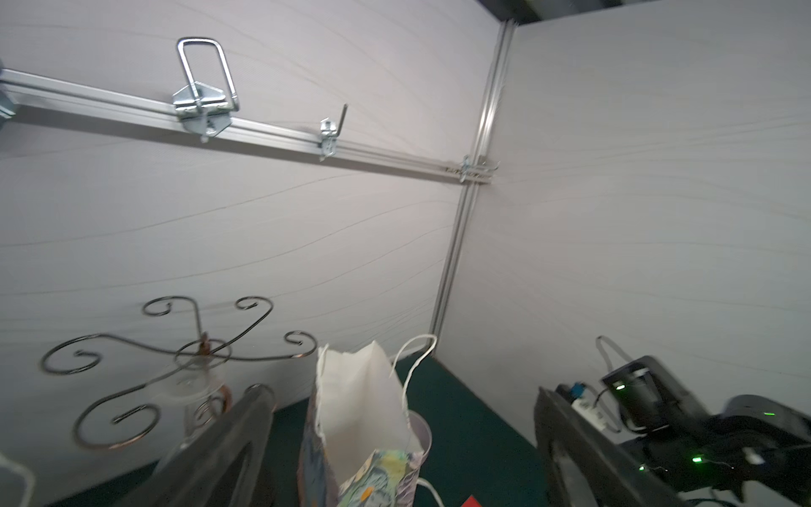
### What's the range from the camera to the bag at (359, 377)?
~490 millimeters

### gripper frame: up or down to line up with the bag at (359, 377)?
Down

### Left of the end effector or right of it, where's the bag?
Left

